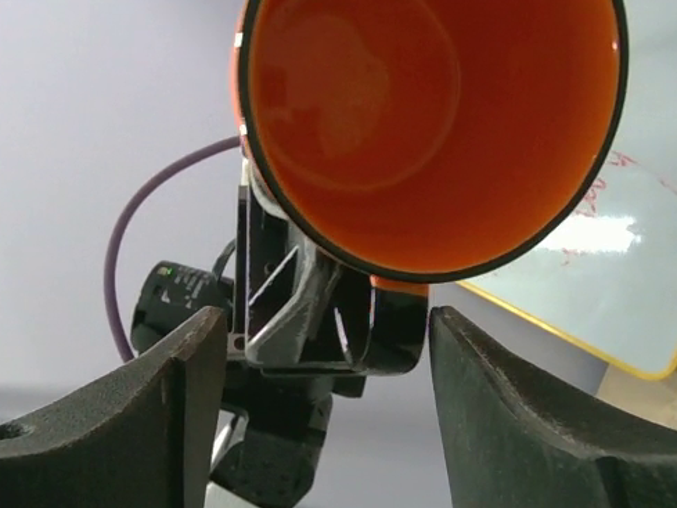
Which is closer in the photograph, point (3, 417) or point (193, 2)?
point (193, 2)

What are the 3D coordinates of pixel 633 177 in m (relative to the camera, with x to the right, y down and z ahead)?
(0.242, -0.063, 0.494)

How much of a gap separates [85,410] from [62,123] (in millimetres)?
692

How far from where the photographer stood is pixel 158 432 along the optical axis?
9.0 centimetres

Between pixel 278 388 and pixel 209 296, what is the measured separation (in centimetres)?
7.0

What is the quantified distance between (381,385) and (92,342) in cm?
37.9

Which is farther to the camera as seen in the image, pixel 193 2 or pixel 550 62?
pixel 193 2

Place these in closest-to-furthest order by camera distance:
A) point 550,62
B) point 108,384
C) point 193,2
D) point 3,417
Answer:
point 108,384 < point 550,62 < point 193,2 < point 3,417

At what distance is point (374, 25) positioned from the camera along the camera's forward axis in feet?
0.624

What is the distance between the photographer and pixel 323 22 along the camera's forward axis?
186 mm

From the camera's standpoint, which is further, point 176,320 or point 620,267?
point 620,267

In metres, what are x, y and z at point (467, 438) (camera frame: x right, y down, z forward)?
(0.023, 0.033, 0.108)

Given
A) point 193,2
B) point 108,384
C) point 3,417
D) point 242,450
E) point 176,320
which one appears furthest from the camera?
point 3,417

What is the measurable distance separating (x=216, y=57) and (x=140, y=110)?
0.356 ft

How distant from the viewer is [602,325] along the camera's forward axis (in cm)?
53.0

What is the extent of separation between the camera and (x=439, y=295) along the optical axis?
2.258 ft

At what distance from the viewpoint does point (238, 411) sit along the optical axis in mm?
351

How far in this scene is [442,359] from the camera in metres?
0.129

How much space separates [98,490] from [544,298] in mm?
549

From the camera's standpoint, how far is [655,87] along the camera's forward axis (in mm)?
472

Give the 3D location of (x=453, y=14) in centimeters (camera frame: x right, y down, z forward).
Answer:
(3.6, -7.4, 18.7)

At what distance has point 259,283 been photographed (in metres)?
0.251

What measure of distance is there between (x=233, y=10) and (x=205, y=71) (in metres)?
0.070
